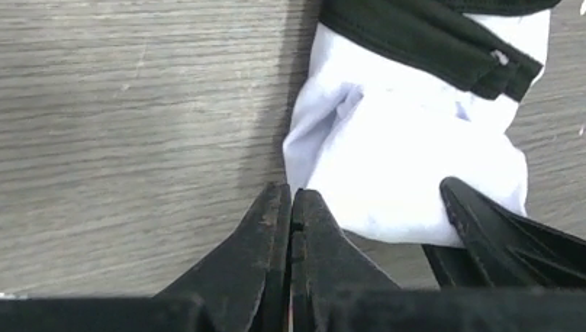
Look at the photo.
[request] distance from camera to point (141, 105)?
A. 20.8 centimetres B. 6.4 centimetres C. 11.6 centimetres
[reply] A
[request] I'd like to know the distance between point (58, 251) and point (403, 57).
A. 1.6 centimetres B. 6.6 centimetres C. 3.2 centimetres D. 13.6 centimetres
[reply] D
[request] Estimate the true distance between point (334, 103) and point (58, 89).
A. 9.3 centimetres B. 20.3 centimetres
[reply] A
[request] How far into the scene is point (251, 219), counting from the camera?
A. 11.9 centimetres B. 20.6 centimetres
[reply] A
